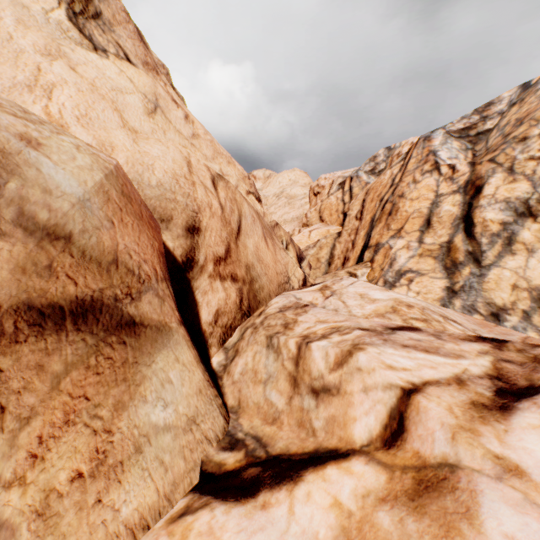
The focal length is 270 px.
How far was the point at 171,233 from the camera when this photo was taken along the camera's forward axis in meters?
5.59

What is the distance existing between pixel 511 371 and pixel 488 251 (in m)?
9.97

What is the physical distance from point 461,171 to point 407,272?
17.1 ft

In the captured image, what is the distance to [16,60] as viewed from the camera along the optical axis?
528cm

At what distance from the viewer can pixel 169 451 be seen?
128 inches

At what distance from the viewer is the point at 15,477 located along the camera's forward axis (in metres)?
2.24

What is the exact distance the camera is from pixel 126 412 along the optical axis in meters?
3.19

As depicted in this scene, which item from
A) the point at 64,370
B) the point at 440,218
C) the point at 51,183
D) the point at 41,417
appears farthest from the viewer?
the point at 440,218

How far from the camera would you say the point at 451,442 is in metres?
2.22

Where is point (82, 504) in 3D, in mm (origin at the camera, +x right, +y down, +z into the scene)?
(-1725, 2151, 2480)

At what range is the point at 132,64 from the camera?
788 centimetres

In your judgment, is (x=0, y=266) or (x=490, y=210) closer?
(x=0, y=266)

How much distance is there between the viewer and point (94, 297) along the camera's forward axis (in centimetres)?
332

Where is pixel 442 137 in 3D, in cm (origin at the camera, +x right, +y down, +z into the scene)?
(986, -755, 1543)

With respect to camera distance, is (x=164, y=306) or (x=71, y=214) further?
(x=164, y=306)

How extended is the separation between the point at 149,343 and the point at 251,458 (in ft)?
6.58

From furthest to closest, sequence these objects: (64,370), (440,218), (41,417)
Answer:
(440,218) → (64,370) → (41,417)

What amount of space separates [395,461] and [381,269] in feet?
41.4

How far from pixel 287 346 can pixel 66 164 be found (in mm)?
3804

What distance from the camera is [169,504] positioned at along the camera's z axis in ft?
9.57

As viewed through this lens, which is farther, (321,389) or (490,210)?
(490,210)

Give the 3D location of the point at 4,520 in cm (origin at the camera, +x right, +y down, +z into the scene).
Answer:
(-206, 194, 209)

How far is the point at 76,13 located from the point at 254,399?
34.3ft
